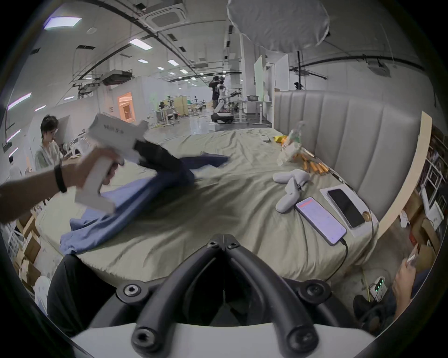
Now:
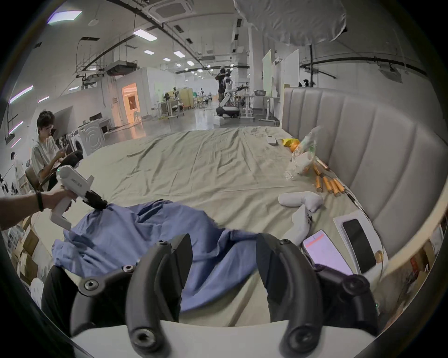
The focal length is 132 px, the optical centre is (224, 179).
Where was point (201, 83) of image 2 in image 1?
[195, 91]
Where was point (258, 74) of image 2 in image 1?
[250, 79]
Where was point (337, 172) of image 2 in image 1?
[322, 158]
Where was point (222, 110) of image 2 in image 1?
[216, 116]
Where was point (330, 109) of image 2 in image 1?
[312, 107]
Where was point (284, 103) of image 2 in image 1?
[275, 106]
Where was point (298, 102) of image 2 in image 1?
[286, 104]
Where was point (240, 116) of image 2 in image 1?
[235, 121]
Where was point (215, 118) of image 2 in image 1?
[210, 125]
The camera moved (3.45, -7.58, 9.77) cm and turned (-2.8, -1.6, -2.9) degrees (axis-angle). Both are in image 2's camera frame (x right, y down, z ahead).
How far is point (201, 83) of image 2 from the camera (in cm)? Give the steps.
Match in image 1: (195, 91)
Lens distortion: too large to triangulate
Depth ~ 588.0 cm
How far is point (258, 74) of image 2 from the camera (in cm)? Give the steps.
Match in image 1: (250, 79)
Lens distortion: too large to triangulate
Depth ~ 429.1 cm
